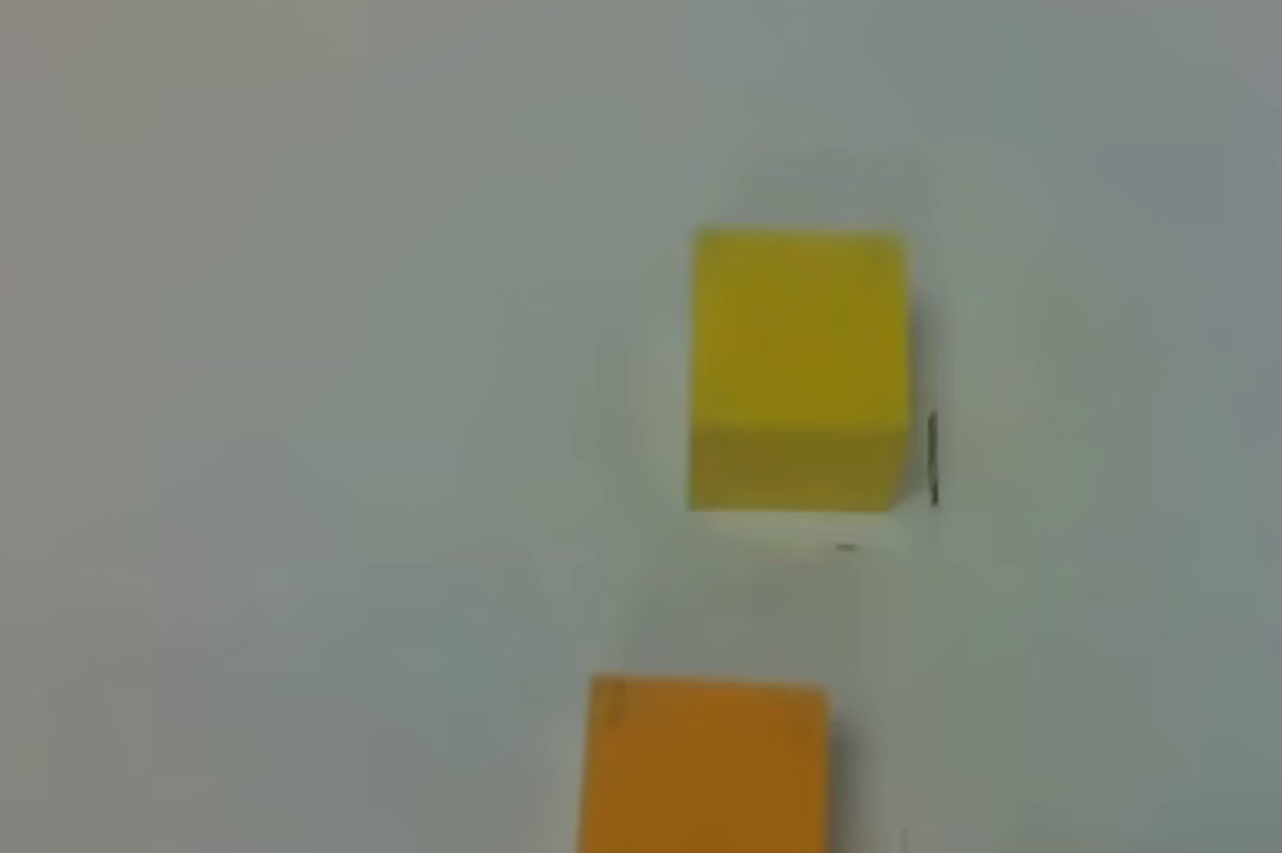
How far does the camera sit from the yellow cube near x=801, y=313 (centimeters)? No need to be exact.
About 36 cm from the camera.
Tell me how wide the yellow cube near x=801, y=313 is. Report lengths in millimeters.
About 38 mm, judging by the image.
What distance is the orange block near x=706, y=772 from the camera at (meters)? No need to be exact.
Looks like 0.32 m.
